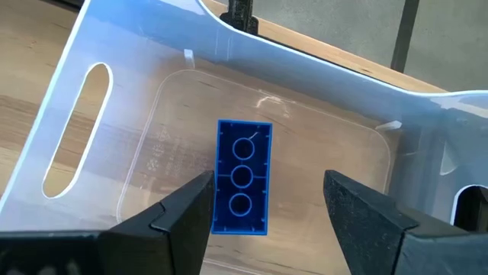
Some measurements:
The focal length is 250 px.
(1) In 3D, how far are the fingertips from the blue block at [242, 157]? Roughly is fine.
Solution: 4 centimetres.
